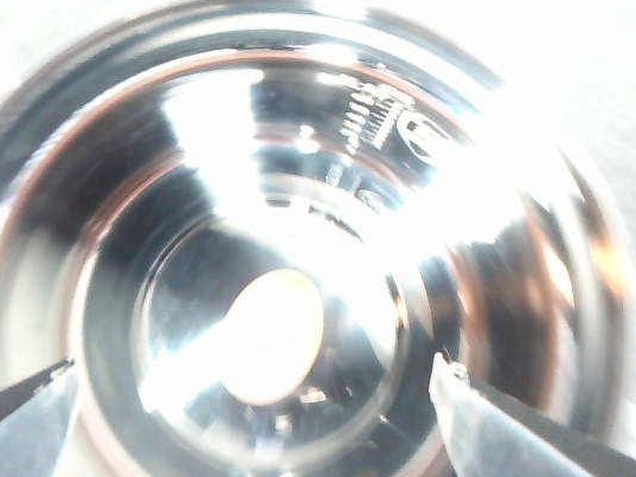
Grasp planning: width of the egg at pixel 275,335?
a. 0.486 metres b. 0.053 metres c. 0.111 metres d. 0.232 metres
b
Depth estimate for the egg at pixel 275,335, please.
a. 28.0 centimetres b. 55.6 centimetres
a
